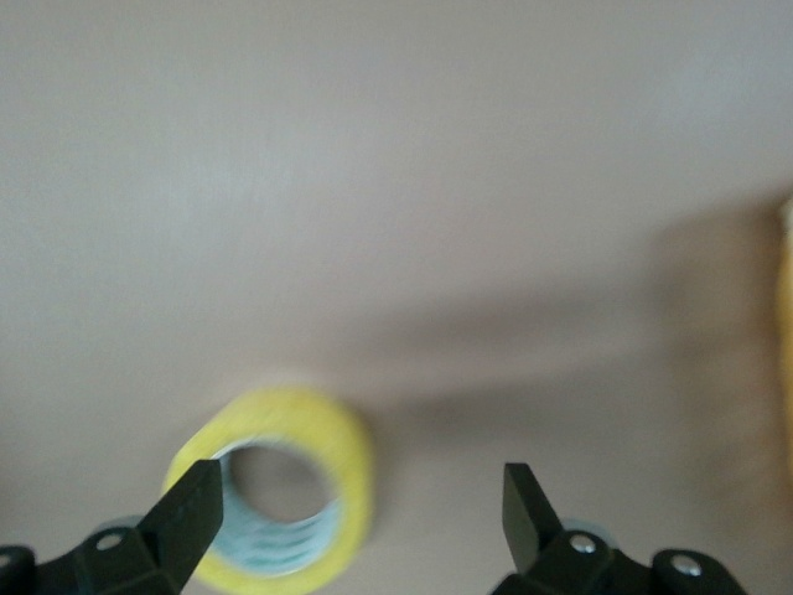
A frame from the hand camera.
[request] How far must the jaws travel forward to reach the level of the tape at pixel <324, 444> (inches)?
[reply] 4.4 in
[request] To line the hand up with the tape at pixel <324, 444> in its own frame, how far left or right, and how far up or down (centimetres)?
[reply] left 3.2 cm, then down 3.8 cm
